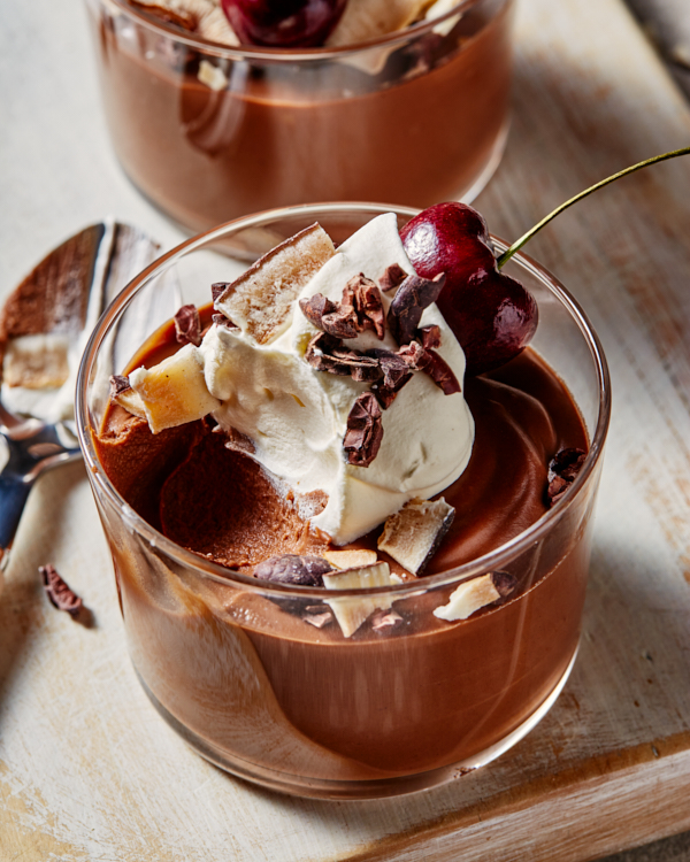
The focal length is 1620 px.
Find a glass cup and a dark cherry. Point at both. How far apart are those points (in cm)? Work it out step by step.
Glass cup: at (316, 672), depth ≈ 24.2 cm
Dark cherry: at (472, 285), depth ≈ 25.8 cm
Difference across the image ≈ 6.4 cm
Depth difference = 25.8 - 24.2 = 1.6 cm
Total distance = √(difference across the image² + depth difference²) = √(6.4² + 1.6²) = 6.6 cm
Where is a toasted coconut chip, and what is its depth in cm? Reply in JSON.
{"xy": [275, 284], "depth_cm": 25.8}
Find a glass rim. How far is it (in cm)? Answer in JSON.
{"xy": [319, 592], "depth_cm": 22.9}
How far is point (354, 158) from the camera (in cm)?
33.4
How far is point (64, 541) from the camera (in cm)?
31.3
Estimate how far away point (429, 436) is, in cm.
25.2
